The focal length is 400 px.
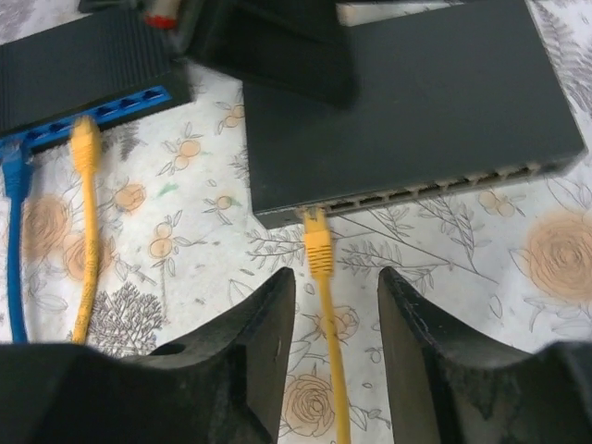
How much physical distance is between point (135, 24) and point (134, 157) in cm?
8.0

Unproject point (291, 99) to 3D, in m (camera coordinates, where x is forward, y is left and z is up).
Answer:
(0.210, 0.002, 0.064)

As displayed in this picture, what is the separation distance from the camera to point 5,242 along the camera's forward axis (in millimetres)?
249

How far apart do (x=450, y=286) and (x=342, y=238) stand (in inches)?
2.30

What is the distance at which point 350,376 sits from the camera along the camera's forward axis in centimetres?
18.4

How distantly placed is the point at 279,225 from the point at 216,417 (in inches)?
6.13

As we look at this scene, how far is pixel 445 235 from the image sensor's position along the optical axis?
195 mm

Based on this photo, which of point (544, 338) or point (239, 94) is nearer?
point (544, 338)

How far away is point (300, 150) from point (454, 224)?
8.6 centimetres

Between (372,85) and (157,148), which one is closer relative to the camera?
(372,85)

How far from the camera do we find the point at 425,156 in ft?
0.603

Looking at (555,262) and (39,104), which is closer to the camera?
(555,262)

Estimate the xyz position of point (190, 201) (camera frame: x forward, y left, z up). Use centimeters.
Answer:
(23.2, 5.9, 1.2)

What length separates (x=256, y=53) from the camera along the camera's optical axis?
155mm

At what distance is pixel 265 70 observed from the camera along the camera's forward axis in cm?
16.0

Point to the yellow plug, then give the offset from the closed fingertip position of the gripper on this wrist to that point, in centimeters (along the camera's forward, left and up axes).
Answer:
(315, 242), offset (4.2, 0.5, 1.0)

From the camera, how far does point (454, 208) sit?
0.651 ft

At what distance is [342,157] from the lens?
19.3cm
